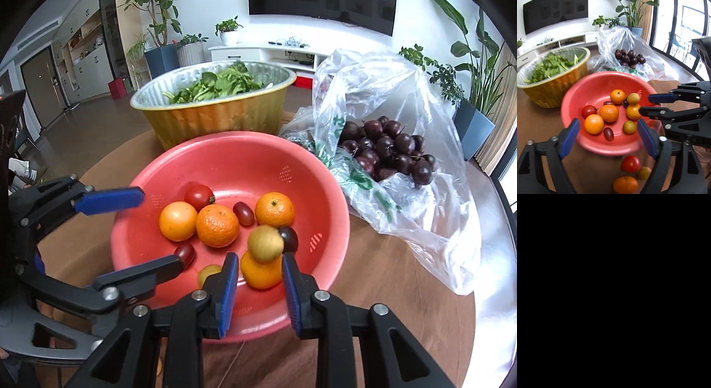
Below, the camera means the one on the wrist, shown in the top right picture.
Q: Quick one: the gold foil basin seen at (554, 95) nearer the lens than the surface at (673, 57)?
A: Yes
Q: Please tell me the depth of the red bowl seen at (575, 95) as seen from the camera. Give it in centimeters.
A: About 18.3 cm
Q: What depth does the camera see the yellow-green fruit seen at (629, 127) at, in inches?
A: About 6.8 in
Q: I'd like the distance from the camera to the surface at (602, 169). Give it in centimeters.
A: About 12.8 cm
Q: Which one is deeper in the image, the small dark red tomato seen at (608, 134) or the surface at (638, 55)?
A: The surface at (638, 55)
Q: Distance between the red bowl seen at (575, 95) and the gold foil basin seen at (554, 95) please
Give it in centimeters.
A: About 5.2 cm
